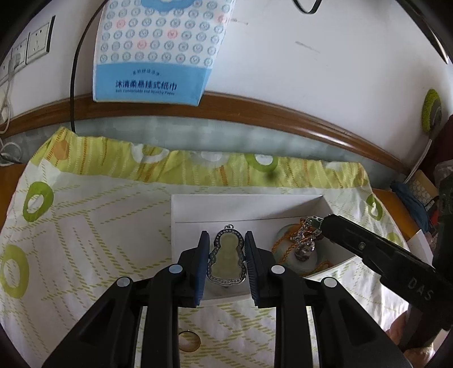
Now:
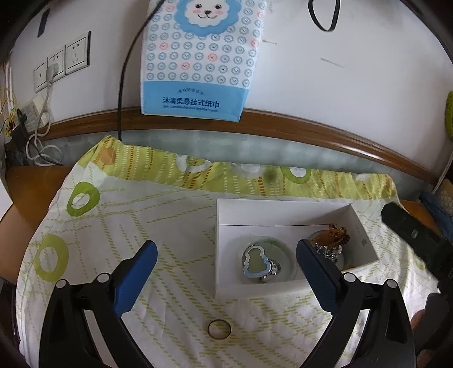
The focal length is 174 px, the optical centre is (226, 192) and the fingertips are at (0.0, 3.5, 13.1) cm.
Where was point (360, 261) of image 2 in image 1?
[335, 259]
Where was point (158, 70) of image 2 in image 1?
[113, 50]
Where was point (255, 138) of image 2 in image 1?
[217, 123]
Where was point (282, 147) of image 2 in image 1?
[246, 133]
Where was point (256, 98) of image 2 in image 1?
[221, 81]
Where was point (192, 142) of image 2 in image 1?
[150, 129]
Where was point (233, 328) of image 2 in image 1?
[202, 338]
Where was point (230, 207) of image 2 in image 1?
[185, 203]
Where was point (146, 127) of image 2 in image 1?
[101, 115]
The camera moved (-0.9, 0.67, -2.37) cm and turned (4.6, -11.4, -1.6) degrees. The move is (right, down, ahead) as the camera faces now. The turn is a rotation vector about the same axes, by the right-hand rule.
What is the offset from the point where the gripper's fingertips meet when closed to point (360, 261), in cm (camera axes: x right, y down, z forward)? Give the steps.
Match in image 1: (335, 259)
Lens distortion: too large to triangulate
Depth by eye ≈ 15.8 cm
Right of the camera ≈ 16.8 cm
Down from the camera ≈ 8.8 cm
From the fingertips = (right, down, depth) − fingertips = (16.8, 8.8, 15.8) − (0.0, 3.5, 13.1) = (16.8, 5.3, 2.7) cm
Between the fingers? no
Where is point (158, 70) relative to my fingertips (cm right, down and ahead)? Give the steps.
Match in image 1: (113, 50)
Lens distortion: too large to triangulate
Depth by eye ≈ 16.9 cm
Right of the camera ≈ -8.6 cm
Down from the camera ≈ -15.5 cm
From the fingertips = (right, down, depth) − fingertips = (-8.6, -15.5, 16.9) − (0.0, 3.5, 13.1) = (-8.6, -19.0, 3.8) cm
Between the fingers? no
